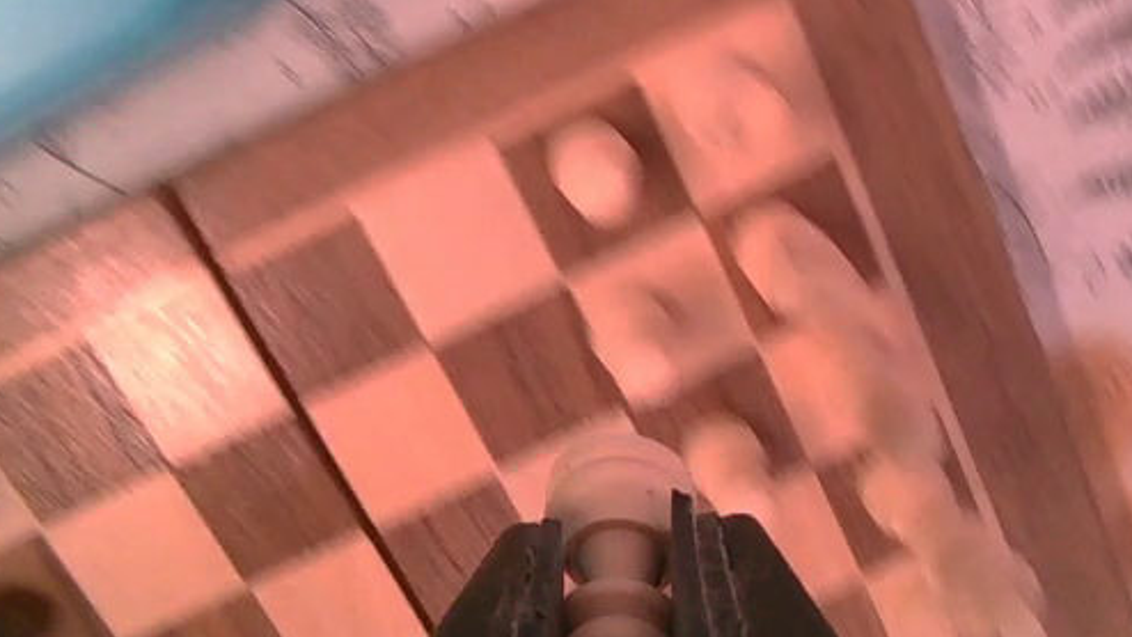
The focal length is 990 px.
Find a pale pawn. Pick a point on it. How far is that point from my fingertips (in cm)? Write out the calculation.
Where the fingertips would meet: pixel (633, 574), depth ≈ 9.5 cm
Pale pawn: pixel (592, 156), depth ≈ 18.9 cm
Forward = object depth − fingertip depth = 18.9 − 9.5 = 9.4 cm
Right of the fingertips ≈ -0.6 cm
Down from the fingertips ≈ -4.7 cm
Total distance = √(forward² + right² + down²) = √(9.4² + (-0.6)² + (-4.7)²) = 10.5 cm
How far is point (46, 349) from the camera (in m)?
0.19
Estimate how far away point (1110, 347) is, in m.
0.24
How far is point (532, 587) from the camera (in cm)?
7.7
